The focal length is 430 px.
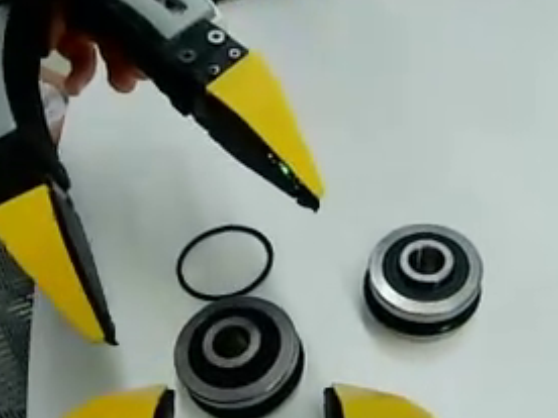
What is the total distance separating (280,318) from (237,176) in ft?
0.360

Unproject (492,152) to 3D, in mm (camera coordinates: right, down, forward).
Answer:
(115, -29, 209)

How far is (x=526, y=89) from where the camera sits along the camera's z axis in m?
0.249

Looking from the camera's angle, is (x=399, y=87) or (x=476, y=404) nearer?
(x=476, y=404)

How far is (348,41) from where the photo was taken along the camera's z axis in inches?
13.78

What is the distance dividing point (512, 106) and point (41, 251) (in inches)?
10.31

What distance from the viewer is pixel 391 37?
13.54 inches

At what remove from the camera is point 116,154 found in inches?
10.99

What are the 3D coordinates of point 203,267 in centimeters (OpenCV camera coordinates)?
(-3.3, 2.6, 18.7)

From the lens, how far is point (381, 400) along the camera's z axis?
0.088 metres

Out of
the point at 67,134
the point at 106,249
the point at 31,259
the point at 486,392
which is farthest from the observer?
the point at 67,134

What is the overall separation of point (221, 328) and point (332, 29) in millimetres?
330

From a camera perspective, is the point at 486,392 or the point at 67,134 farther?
the point at 67,134

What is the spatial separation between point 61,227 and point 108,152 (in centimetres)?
19.5

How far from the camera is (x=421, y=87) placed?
269 mm

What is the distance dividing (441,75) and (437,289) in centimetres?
19.6

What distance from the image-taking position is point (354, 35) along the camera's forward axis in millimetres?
361

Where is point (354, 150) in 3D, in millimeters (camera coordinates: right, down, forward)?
(42, -32, 232)

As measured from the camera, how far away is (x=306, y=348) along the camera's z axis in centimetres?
14.9

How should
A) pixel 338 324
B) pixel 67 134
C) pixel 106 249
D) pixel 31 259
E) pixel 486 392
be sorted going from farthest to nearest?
pixel 67 134 > pixel 106 249 > pixel 338 324 > pixel 486 392 > pixel 31 259

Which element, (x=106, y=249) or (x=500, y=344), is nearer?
(x=500, y=344)

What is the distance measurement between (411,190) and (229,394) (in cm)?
12.8

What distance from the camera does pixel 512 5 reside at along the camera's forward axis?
375 millimetres
